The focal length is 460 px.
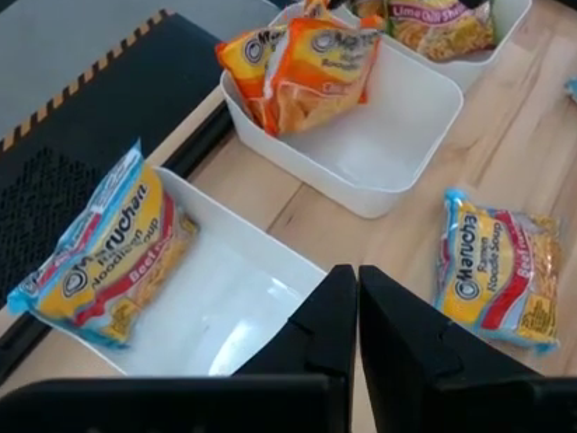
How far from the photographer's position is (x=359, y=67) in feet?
1.338

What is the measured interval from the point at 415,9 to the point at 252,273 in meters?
0.317

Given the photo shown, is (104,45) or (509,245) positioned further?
(104,45)

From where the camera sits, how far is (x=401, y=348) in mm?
70

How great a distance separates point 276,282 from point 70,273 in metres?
0.169

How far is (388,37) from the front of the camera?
490 mm

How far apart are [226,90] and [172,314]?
0.202m

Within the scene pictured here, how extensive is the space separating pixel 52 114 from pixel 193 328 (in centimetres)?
129.2

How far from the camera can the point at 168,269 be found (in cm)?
39.3

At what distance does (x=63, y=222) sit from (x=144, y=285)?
1.406 ft

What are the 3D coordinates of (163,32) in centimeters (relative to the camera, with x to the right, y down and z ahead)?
(-43.1, -63.4, 157.5)

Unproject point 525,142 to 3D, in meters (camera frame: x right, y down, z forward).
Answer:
(0.266, -0.083, 0.490)

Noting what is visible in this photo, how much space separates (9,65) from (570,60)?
5.444ft

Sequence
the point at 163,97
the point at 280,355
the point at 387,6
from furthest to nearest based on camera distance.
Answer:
the point at 163,97, the point at 387,6, the point at 280,355

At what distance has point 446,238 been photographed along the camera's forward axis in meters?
0.415

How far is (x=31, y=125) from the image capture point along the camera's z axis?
1446 millimetres

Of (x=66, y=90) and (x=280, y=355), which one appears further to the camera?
(x=66, y=90)

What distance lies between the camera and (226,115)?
1.534 feet

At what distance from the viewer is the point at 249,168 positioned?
46.5cm

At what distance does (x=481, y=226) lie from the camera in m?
0.413

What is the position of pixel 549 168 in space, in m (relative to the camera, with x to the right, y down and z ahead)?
(0.286, -0.052, 0.477)

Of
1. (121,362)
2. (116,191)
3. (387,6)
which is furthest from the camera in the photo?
(387,6)

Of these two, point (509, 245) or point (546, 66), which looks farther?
point (546, 66)
